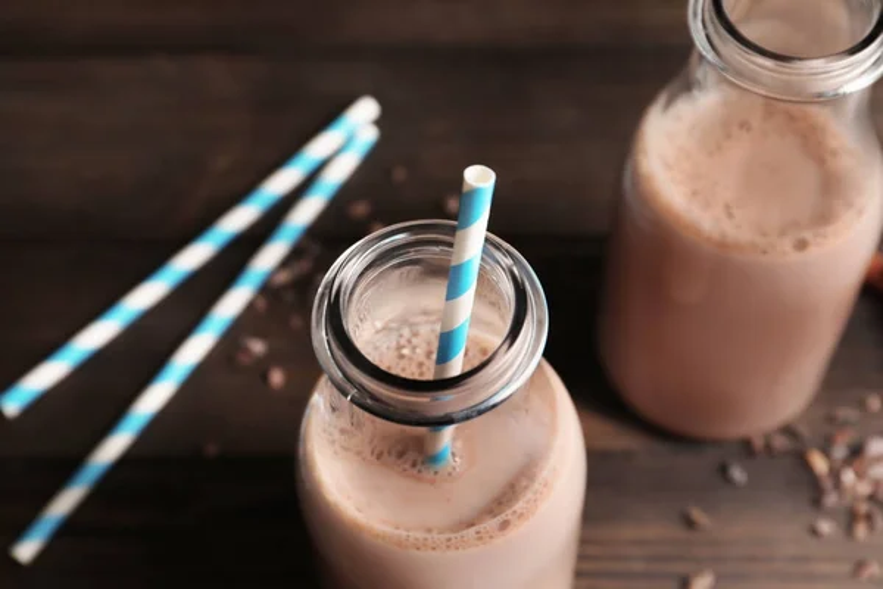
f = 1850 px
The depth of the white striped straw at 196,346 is 55 centimetres.
